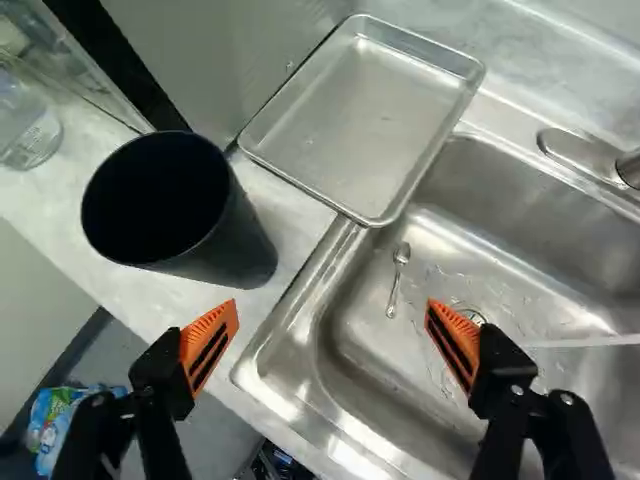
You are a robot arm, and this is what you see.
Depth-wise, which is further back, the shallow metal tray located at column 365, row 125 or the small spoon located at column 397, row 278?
the small spoon

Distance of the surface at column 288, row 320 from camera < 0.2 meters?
no

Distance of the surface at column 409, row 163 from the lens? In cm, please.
roughly 33.2 centimeters

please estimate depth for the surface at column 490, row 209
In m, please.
roughly 0.431 meters

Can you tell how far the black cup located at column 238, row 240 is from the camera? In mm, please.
roughly 168 millimeters

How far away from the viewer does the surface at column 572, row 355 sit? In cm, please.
roughly 45.5 centimeters

